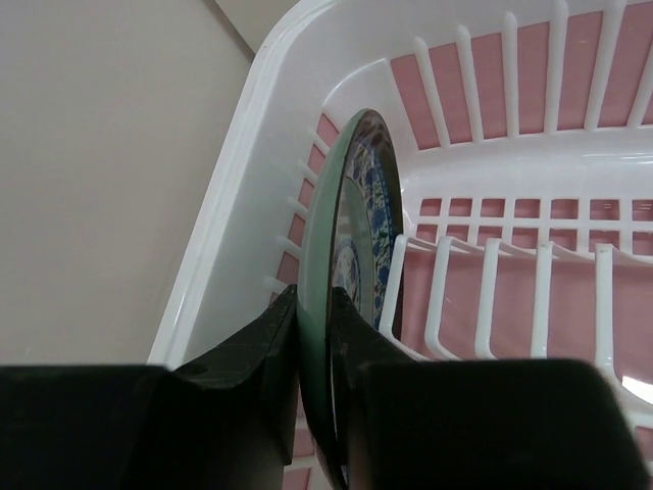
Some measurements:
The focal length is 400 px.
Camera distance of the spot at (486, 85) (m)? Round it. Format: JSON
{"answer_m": 0.21}
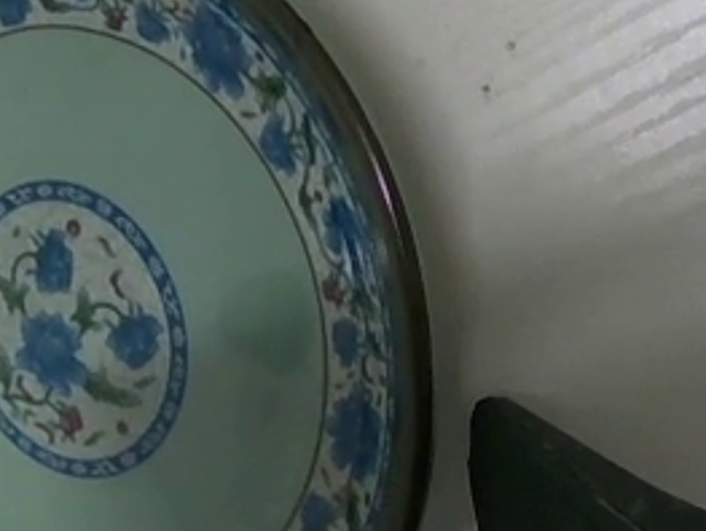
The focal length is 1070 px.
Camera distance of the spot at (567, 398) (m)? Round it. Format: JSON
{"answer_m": 0.15}
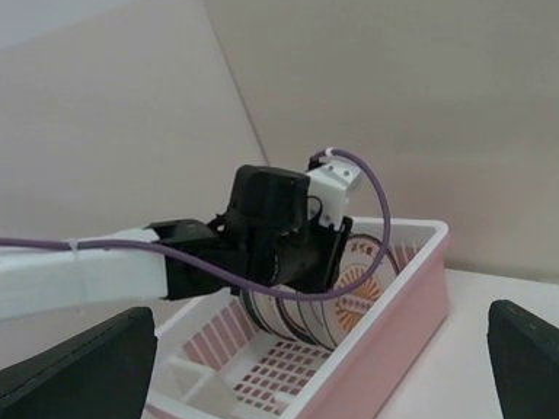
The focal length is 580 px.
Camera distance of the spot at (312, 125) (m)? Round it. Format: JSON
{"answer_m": 1.02}
